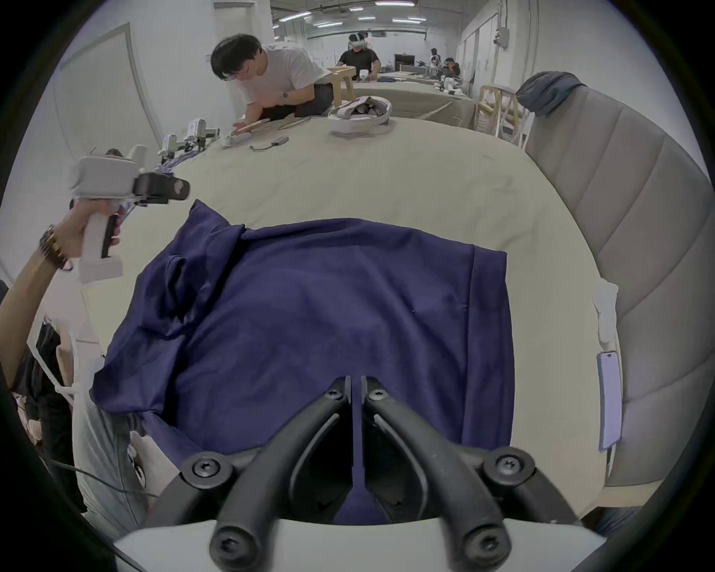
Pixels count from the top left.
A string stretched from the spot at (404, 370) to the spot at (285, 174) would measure 466 millimeters.
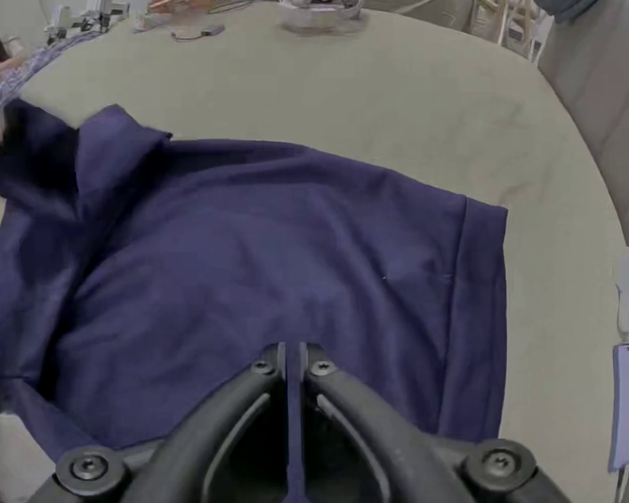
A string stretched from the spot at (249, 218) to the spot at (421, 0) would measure 1925 millimeters.
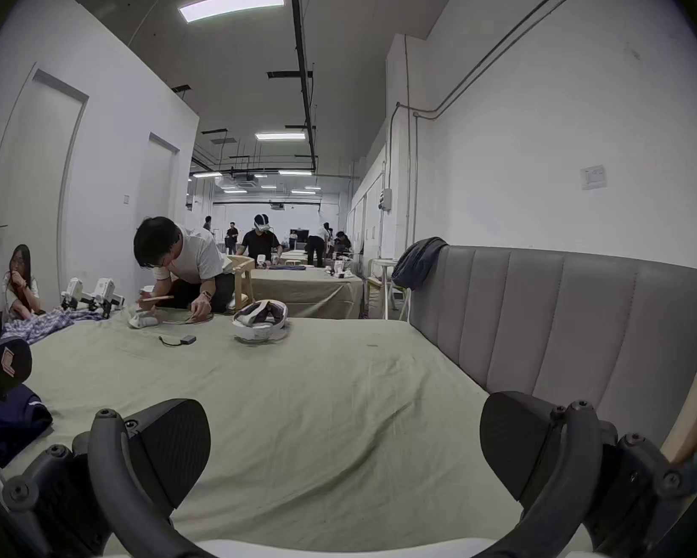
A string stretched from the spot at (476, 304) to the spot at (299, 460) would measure 579 millimeters.
